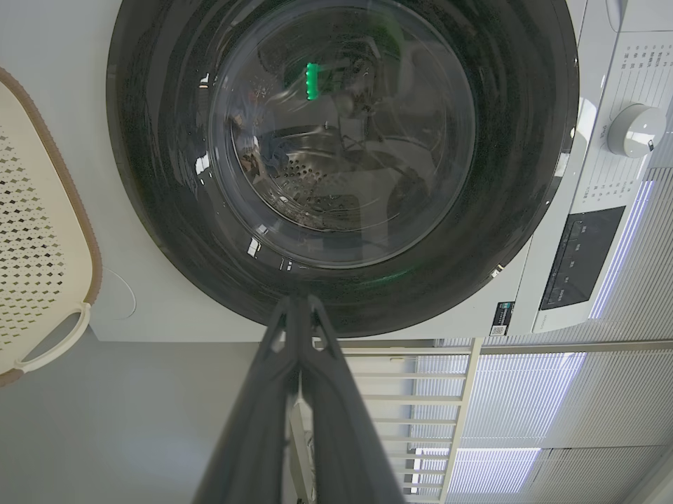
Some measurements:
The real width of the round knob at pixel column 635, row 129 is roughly 4.7 cm.
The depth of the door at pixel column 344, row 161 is 41.4 cm.
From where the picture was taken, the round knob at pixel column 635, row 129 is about 31.0 cm away.
